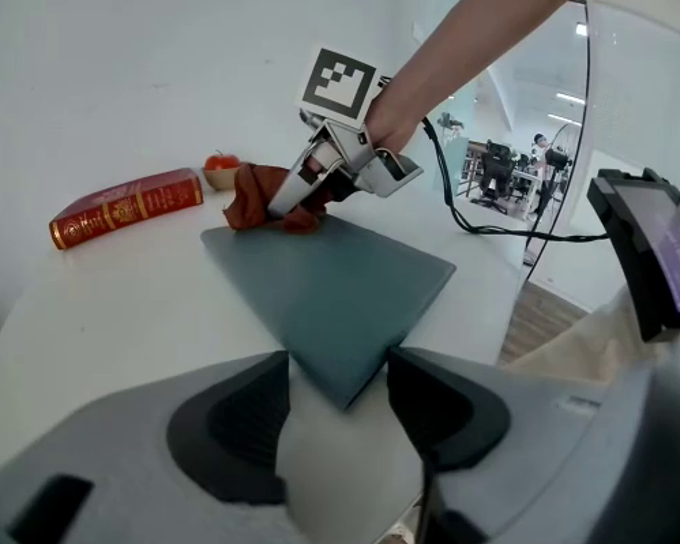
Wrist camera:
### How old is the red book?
Can't tell the book's age from this photo.

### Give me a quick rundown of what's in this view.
A hand-held gripper with a square black-and-white marker is holding a reddish-brown cloth at the far end of a dark grey-green board. A thick red book with gold decoration lies to the left, and a small bowl with something red in it sits behind the cloth. Another gripper's jaws fill the bottom of the frame, and a workspace with chairs shows in the background at right.

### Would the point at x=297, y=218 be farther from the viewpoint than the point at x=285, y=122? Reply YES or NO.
NO

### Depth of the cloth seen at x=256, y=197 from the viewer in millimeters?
208

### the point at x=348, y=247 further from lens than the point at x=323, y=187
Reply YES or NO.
NO

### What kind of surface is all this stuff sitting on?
It's on a smooth white tabletop.

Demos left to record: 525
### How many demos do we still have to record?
There are 525 demos left to record.

